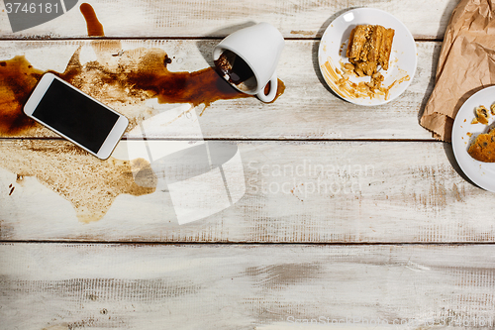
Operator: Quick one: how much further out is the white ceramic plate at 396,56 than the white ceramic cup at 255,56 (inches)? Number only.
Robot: 3.3
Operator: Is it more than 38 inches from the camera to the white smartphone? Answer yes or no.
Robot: no
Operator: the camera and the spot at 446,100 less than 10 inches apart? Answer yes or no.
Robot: no
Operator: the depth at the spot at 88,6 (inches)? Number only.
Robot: 20.9
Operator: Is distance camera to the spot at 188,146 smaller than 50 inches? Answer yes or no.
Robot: yes
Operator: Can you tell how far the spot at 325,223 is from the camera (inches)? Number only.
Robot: 20.4
